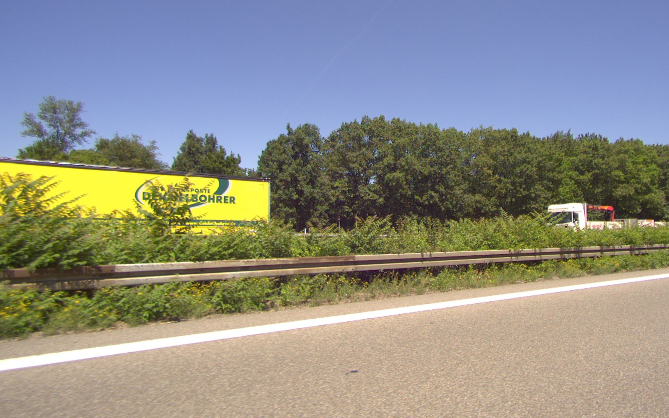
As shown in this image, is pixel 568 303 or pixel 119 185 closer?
pixel 568 303

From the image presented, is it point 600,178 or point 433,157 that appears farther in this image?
point 600,178

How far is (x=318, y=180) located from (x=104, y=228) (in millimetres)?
51497

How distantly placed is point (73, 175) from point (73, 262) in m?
12.6

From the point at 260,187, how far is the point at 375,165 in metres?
40.9

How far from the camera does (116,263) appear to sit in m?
5.52

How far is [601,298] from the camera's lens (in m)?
6.83

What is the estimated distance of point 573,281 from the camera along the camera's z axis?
8591 millimetres

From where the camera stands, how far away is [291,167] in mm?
55143

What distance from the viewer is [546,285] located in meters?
7.89

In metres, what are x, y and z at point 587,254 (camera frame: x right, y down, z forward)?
(7.73, 1.34, 11.14)

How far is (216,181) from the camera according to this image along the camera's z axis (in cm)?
1828

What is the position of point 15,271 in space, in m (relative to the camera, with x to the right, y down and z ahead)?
(-4.06, 0.77, 4.91)

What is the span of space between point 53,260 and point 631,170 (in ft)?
272

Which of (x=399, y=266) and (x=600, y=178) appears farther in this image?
(x=600, y=178)

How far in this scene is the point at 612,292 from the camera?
7475 mm

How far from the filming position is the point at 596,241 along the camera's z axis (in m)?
11.9

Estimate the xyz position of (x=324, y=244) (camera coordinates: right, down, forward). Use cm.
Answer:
(-19, 65, 718)

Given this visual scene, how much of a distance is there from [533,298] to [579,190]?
73889 mm

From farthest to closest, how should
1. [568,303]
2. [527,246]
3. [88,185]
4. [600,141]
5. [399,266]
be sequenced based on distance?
[600,141] > [88,185] > [527,246] > [399,266] > [568,303]

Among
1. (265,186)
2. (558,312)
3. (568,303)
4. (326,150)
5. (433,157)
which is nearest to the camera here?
(558,312)

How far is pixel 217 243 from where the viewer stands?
6.35m

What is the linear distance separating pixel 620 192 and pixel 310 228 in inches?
2931
